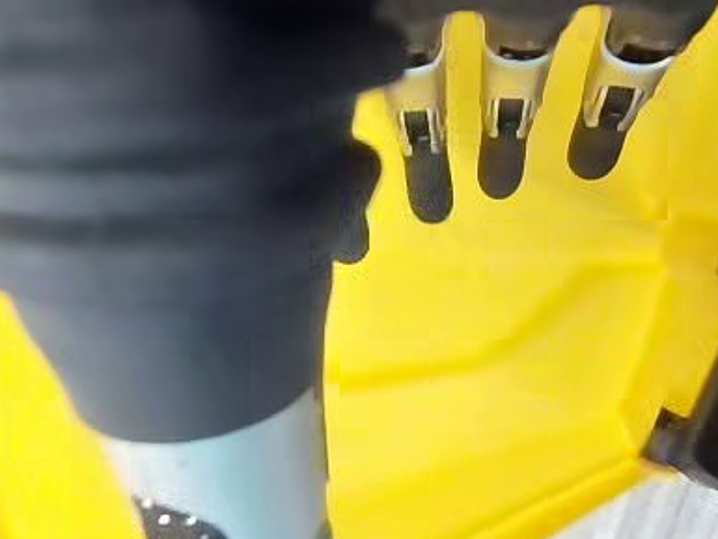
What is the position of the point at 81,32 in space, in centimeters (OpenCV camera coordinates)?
(-1.8, -1.6, 4.2)

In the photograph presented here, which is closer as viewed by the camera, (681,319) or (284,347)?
(284,347)

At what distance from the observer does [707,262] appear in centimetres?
25.1

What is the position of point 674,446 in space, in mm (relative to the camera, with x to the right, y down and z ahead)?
(152, 85, 254)

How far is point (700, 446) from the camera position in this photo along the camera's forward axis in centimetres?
24.3

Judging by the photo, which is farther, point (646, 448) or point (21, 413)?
point (646, 448)

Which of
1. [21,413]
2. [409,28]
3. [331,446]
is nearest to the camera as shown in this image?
[409,28]

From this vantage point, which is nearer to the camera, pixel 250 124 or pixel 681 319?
pixel 250 124

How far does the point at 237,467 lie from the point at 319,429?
11 millimetres

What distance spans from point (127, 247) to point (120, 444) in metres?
0.025

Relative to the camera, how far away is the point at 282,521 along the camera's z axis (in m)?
0.066

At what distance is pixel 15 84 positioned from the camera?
0.044 m

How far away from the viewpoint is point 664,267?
10.19 inches

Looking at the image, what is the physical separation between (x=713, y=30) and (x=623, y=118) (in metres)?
0.119

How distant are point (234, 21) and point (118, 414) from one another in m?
0.039

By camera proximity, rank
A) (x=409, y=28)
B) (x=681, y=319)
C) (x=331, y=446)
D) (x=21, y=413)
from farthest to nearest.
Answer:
(x=681, y=319) > (x=331, y=446) > (x=21, y=413) > (x=409, y=28)

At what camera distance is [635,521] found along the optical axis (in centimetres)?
71.8

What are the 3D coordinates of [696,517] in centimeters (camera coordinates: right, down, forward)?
(41.8, 30.7, 64.1)

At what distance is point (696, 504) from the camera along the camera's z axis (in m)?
0.645

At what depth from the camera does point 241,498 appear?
62mm

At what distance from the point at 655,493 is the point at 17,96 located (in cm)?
83.8

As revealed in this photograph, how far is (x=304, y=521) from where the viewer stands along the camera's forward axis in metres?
0.068

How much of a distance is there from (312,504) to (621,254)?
216mm
